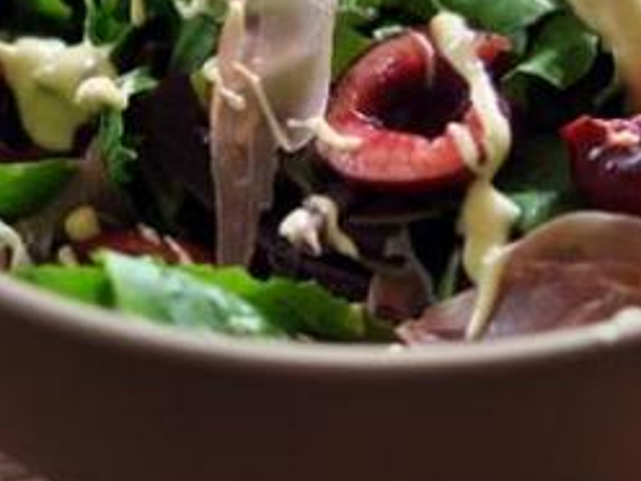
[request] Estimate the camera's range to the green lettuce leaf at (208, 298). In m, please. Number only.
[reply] 0.381
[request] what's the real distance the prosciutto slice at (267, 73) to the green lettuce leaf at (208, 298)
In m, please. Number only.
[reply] 0.038
